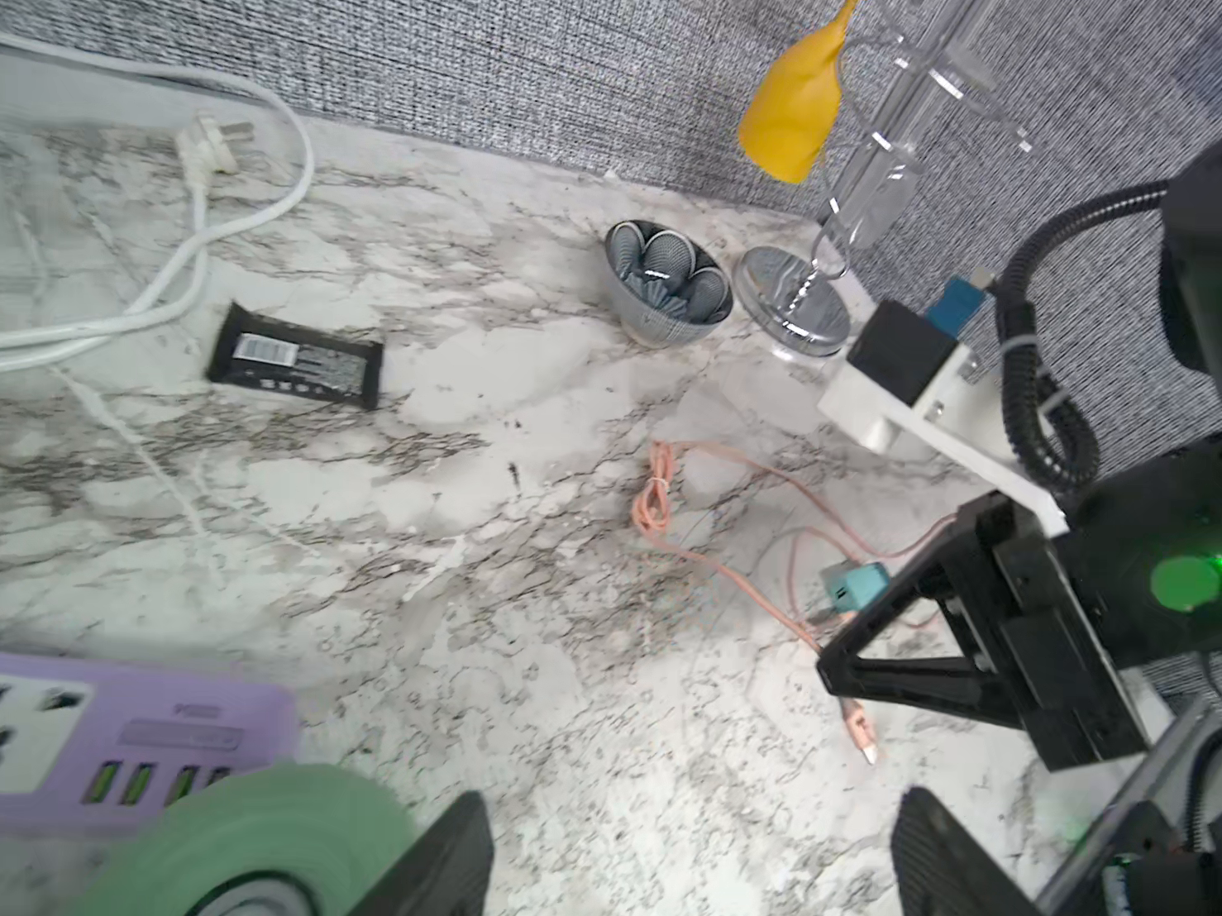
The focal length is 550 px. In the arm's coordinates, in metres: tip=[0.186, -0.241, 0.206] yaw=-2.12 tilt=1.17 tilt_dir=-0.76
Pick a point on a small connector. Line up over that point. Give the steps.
Small connector: at (861, 733)
Going straight down, the gripper lands at: (479, 898)
Offset right in the picture ~ 0.221 m
Offset up in the picture ~ 0.089 m
Picture right, in the arm's axes = (cos(yaw), sin(yaw)) = (cos(-2.12), sin(-2.12)) = (-0.522, -0.853)
Picture up, in the arm's axes = (-sin(yaw), cos(yaw)) = (0.853, -0.522)
Move = offset right * picture right + offset up * picture up = 0.221 * (-0.522, -0.853) + 0.089 * (0.853, -0.522) = (-0.039, -0.235) m
Goal = tip + move = (0.186, -0.241) + (-0.039, -0.235) = (0.147, -0.476) m
Distance to move = sqrt((-0.039)**2 + (-0.235)**2) = 0.238 m
Already lined up (within 0.02 m)? 0.238 >= 0.02, so no
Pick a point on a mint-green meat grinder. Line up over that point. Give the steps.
Mint-green meat grinder: at (232, 880)
Going straight down, the gripper lands at: (479, 898)
Offset right in the picture ~ -0.074 m
Offset up in the picture ~ -0.005 m (as if seen from straight overhead; perspective puts the point's pixel above the landing spot)
Picture right, in the arm's axes = (cos(yaw), sin(yaw)) = (cos(-2.12), sin(-2.12)) = (-0.522, -0.853)
Picture up, in the arm's axes = (-sin(yaw), cos(yaw)) = (0.853, -0.522)
Move = offset right * picture right + offset up * picture up = -0.074 * (-0.522, -0.853) + (-0.005) * (0.853, -0.522) = (0.034, 0.066) m
Goal = tip + move = (0.186, -0.241) + (0.034, 0.066) = (0.220, -0.175) m
Distance to move = sqrt(0.034**2 + 0.066**2) = 0.074 m
Already lined up (within 0.02 m)? 0.074 >= 0.02, so no
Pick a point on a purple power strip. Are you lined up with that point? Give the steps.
Purple power strip: at (44, 733)
Going straight down, the gripper lands at: (479, 898)
Offset right in the picture ~ -0.153 m
Offset up in the picture ~ 0.037 m
Picture right, in the arm's axes = (cos(yaw), sin(yaw)) = (cos(-2.12), sin(-2.12)) = (-0.522, -0.853)
Picture up, in the arm's axes = (-sin(yaw), cos(yaw)) = (0.853, -0.522)
Move = offset right * picture right + offset up * picture up = -0.153 * (-0.522, -0.853) + 0.037 * (0.853, -0.522) = (0.111, 0.111) m
Goal = tip + move = (0.186, -0.241) + (0.111, 0.111) = (0.297, -0.130) m
Distance to move = sqrt(0.111**2 + 0.111**2) = 0.157 m
Lined up (within 0.02 m)? 0.157 >= 0.02, so no
